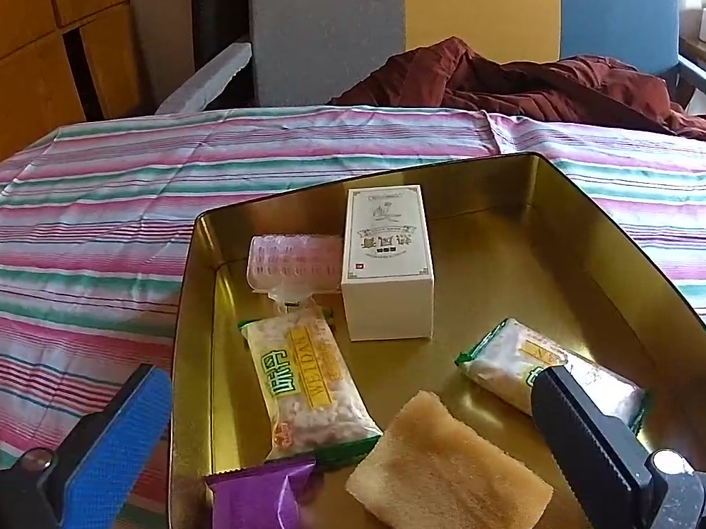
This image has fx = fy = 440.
[request] If the robot turned its wrist camera as little as possible so that the striped cloth at (25,294) just slipped out of view, would it turn right or left?
[reply] Right
[request] To slide the striped cloth at (25,294) toward the centre of the photo, which side of it should I push, left or right?
[reply] Left
